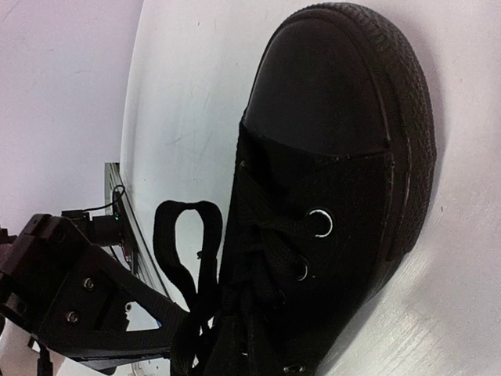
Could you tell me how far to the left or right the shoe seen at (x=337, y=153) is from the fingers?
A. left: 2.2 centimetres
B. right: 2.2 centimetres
B. right: 2.2 centimetres
